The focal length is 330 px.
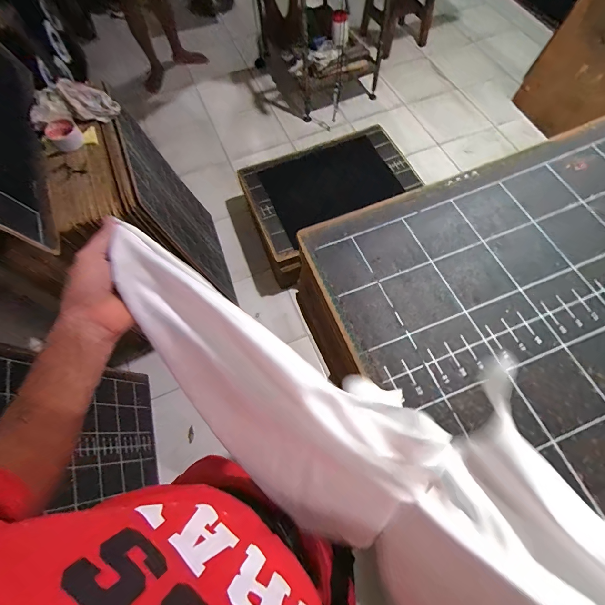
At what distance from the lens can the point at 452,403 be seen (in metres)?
0.460

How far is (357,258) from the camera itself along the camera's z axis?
0.567 meters

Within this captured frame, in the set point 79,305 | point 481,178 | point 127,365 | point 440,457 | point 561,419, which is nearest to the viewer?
point 440,457

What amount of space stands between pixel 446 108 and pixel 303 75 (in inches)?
39.53

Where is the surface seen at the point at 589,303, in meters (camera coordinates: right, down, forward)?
(0.444, 0.001, 0.516)

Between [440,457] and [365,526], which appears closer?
[440,457]

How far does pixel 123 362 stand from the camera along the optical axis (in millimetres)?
1447

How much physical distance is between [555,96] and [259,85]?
74.49 inches

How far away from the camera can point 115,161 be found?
934 millimetres

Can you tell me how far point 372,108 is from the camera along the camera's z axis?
2256 millimetres

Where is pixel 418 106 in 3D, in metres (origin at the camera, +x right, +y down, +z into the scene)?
(0.817, -1.378, 2.346)

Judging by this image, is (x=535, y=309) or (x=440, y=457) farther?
(x=535, y=309)

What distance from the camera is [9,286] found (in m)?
0.881

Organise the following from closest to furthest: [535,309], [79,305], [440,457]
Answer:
[440,457] < [79,305] < [535,309]

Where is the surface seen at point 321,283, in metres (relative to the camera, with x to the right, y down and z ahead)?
(0.031, -0.032, 0.547)

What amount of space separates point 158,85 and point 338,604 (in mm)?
2849

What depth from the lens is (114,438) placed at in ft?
3.935

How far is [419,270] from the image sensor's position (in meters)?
0.551

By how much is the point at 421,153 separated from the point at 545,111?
946 mm

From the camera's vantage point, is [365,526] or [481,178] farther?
[481,178]

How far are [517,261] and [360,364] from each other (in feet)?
1.051

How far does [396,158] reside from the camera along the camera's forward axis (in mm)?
1664

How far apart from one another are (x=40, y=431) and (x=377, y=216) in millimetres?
563
